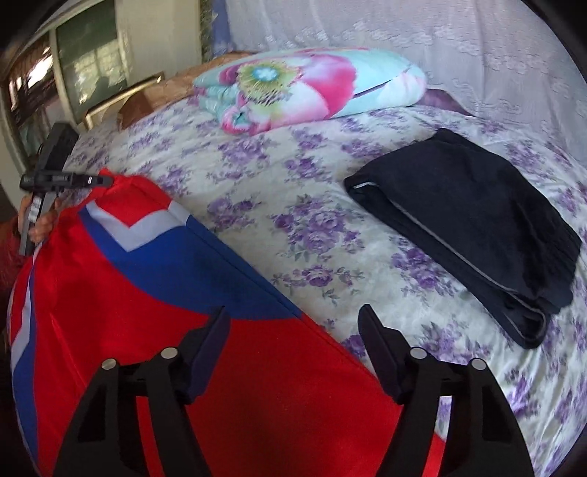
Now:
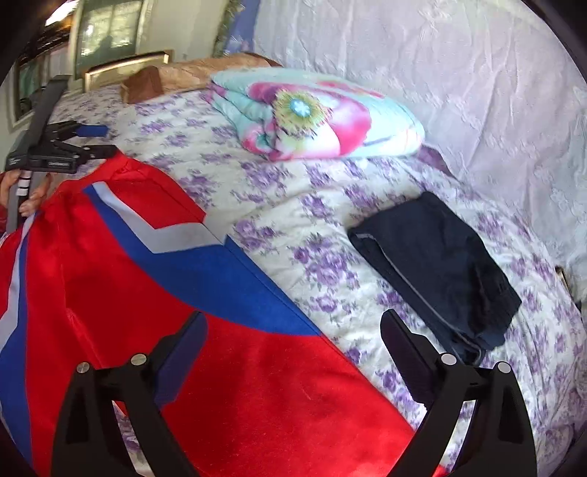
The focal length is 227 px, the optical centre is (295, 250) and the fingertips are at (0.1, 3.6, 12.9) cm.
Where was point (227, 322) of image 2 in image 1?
[195, 313]
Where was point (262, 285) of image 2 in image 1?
[229, 264]
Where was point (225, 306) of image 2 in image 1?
[192, 295]
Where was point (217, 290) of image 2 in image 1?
[179, 276]
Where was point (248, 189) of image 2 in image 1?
[225, 168]
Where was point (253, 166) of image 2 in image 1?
[230, 145]
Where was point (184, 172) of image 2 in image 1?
[163, 170]
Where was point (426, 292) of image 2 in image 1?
[460, 244]
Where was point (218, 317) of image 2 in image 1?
[186, 308]
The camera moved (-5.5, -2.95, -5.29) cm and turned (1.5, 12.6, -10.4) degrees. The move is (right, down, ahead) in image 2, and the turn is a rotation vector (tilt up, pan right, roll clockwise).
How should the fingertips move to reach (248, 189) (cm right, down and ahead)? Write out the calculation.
Same point in image 1: (225, 168)
Lens distortion: small
Corrected for the turn = (225, 168) rotated by (-1.5, -12.6, 10.4) degrees = (184, 151)
Parallax in x = 184 - 248 = -64 px
Pixels from centre = 184 - 295 = -111 px
Depth = (focal length × move right - pixels from centre × move ahead) / parallax = (227 × (-5.5) - (-111) × (-5.29)) / (-64) = (-1248.5 - 587.19) / (-64) = -1835.69 / (-64) = 28.7 cm
Right of the camera ≈ -6.2 cm
Down from the camera ≈ -8.1 cm
Offset = (right, down, depth) - fingertips = (-6.2, -8.1, 28.7) - (0.1, 3.6, 12.9) = (-6.3, -11.7, 15.8) cm
Would closing now pinch that exact spot? no
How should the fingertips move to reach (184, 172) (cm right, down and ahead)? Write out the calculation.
Same point in image 1: (163, 170)
Lens distortion: too large to triangulate
Depth ≈ 26.2 cm
Right of the camera ≈ -14.7 cm
Down from the camera ≈ -10.4 cm
Offset = (right, down, depth) - fingertips = (-14.7, -10.4, 26.2) - (0.1, 3.6, 12.9) = (-14.8, -14.0, 13.3) cm
Would closing now pinch that exact spot? no
